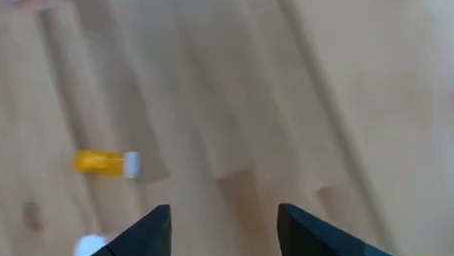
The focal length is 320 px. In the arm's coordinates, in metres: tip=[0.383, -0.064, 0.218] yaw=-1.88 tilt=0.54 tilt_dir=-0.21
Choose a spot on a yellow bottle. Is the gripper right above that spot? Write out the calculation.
Yellow bottle: pixel (105, 162)
Spot straight below the gripper: (222, 218)
Offset right in the picture ≈ -0.118 m
Offset up in the picture ≈ 0.055 m
Picture right, in the arm's axes = (cos(yaw), sin(yaw)) = (cos(-1.88), sin(-1.88)) = (-0.304, -0.953)
Picture up, in the arm's axes = (-sin(yaw), cos(yaw)) = (0.953, -0.304)
Move = offset right × picture right + offset up × picture up = -0.118 × (-0.304, -0.953) + 0.055 × (0.953, -0.304) = (0.088, 0.096) m
Goal = tip + move = (0.383, -0.064) + (0.088, 0.096) = (0.471, 0.032) m
Length of the move = √(0.088² + 0.096²) = 0.130 m
Lined up (within 0.02 m)? 0.130 ≥ 0.02, so no
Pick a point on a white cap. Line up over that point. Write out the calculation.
White cap: pixel (131, 156)
Spot straight below the gripper: (222, 218)
Offset right in the picture ≈ -0.090 m
Offset up in the picture ≈ 0.059 m
Picture right, in the arm's axes = (cos(yaw), sin(yaw)) = (cos(-1.88), sin(-1.88)) = (-0.304, -0.953)
Picture up, in the arm's axes = (-sin(yaw), cos(yaw)) = (0.953, -0.304)
Move = offset right × picture right + offset up × picture up = -0.090 × (-0.304, -0.953) + 0.059 × (0.953, -0.304) = (0.084, 0.068) m
Goal = tip + move = (0.383, -0.064) + (0.084, 0.068) = (0.467, 0.004) m
Length of the move = √(0.084² + 0.068²) = 0.108 m
Already lined up (within 0.02 m)? 0.108 ≥ 0.02, so no
